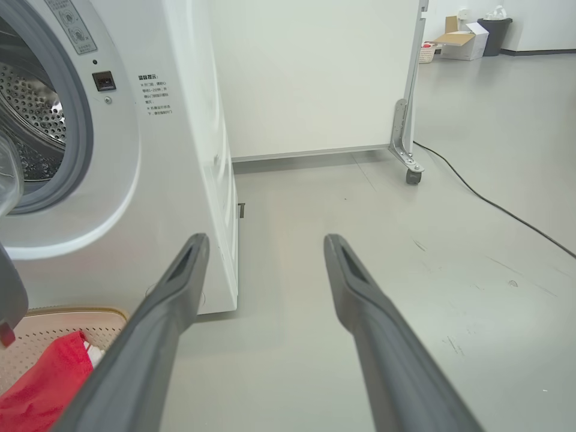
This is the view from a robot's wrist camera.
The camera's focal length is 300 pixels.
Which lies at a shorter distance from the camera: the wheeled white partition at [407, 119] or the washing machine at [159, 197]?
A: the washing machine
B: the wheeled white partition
A
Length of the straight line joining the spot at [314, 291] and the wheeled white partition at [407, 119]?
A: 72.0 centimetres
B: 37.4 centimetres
A
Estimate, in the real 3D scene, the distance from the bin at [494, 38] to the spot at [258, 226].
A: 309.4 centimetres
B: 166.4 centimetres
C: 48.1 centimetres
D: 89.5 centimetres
A
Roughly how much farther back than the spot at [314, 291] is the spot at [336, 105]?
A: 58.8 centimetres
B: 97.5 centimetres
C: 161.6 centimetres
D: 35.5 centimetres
D
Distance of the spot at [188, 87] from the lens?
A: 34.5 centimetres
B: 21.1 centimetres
A
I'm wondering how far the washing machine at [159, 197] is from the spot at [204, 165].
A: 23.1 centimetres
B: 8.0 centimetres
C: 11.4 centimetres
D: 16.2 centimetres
B
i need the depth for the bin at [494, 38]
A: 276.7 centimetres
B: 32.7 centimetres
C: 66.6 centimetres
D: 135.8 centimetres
A
